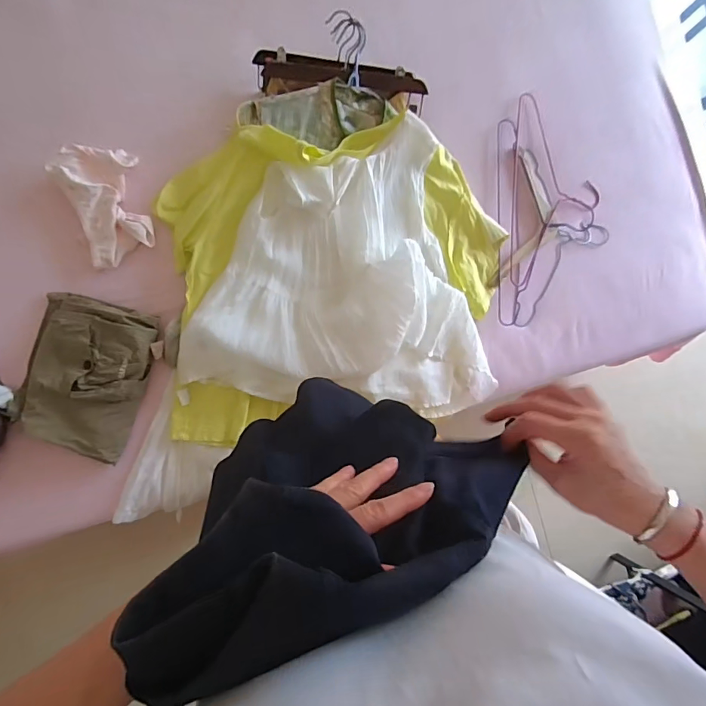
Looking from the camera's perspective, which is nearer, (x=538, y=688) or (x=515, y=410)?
(x=538, y=688)

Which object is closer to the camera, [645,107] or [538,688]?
[538,688]

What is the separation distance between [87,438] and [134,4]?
85.7cm

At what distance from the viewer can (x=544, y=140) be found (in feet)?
3.11

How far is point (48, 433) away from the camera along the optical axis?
0.73 meters

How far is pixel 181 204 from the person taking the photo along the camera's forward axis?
0.81 metres

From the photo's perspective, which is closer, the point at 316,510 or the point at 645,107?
the point at 316,510

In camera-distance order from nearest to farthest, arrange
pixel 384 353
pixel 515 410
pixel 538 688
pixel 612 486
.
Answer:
pixel 538 688 → pixel 612 486 → pixel 515 410 → pixel 384 353

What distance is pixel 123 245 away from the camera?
2.650ft

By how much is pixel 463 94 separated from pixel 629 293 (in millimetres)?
550

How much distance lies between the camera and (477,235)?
89.5 cm

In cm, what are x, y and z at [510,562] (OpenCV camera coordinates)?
(9.2, 12.3, 25.2)

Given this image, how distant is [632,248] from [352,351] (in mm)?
674

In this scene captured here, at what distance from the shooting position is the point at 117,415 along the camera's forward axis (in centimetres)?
77.2

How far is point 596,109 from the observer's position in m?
0.96

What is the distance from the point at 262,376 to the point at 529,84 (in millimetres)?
819

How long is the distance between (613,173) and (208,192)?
0.85m

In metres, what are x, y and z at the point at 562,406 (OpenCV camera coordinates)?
(0.177, 0.046, 0.373)

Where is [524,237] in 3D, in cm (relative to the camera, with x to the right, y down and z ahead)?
(35.9, -24.0, 93.6)

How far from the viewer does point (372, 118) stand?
84.4 cm

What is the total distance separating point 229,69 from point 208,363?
626 mm

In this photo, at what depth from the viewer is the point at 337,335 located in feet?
2.60

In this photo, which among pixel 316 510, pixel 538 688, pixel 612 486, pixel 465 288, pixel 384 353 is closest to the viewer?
pixel 538 688
